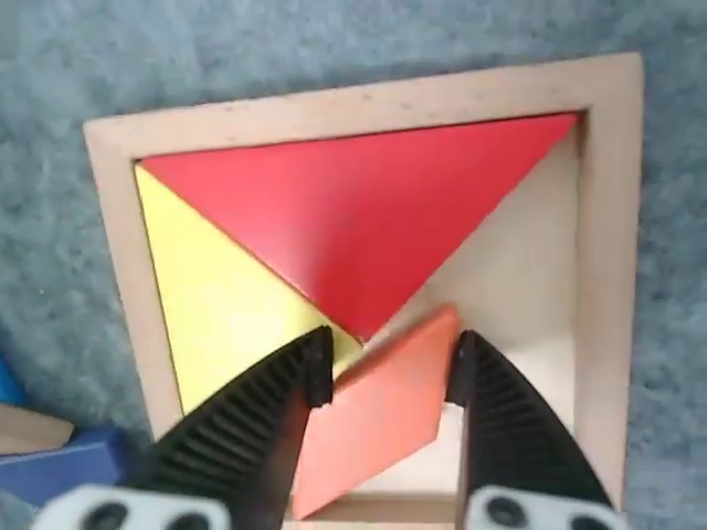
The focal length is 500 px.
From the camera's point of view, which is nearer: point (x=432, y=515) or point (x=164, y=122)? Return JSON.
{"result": "point (x=164, y=122)"}
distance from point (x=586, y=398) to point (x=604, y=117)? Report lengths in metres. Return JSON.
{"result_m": 0.065}
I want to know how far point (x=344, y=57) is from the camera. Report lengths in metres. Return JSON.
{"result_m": 0.111}
